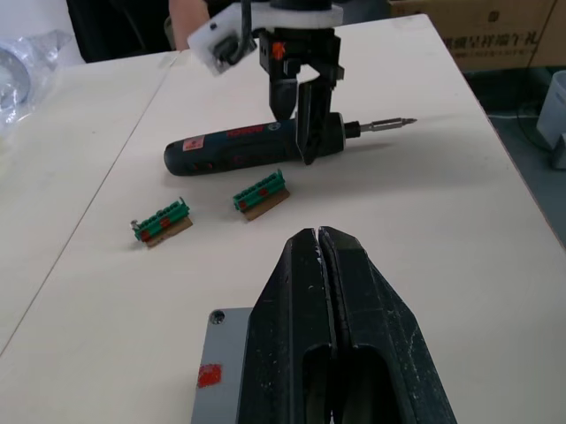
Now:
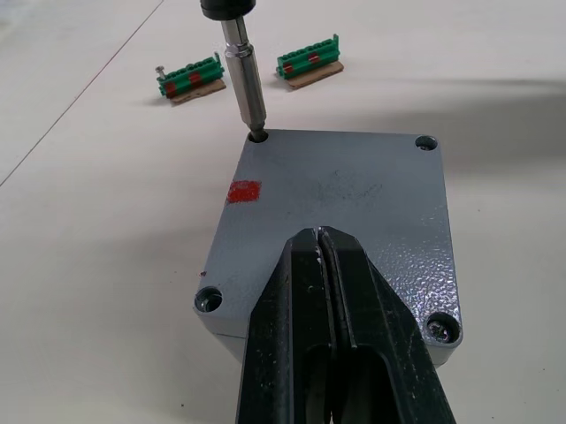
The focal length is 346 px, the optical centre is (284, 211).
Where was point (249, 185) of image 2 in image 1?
[213, 369]
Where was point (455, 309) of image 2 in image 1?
out of view
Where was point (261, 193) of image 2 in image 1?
[222, 372]
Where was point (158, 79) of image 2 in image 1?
[133, 229]
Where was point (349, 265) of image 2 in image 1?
on the gripper
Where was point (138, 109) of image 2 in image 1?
[119, 257]
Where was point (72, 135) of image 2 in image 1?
[64, 290]
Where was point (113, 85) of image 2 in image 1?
[95, 232]
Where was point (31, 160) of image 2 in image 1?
[28, 319]
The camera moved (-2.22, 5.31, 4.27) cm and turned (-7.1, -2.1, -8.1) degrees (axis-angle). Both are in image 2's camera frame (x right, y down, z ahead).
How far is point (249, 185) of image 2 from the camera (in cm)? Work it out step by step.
Match in image 1: (213, 369)
Lens distortion: small
With the camera's turn undone = (213, 369) rotated by (7.1, 2.1, 8.1) degrees = (212, 309)
Shift in y = 309 - 185 = 124 px
Pixels from centre = 309 - 211 = 98 px
Depth = (focal length · move down - pixels from centre · move ahead) / shift = (346 · 5.31 - 98 · 4.27) / 124 = (1837.26 - 418.46) / 124 = 1418.8 / 124 = 11.4 cm
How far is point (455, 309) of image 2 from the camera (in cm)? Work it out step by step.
Match in image 1: out of view, so can't triangulate
Estimated depth ≈ 8.6 cm
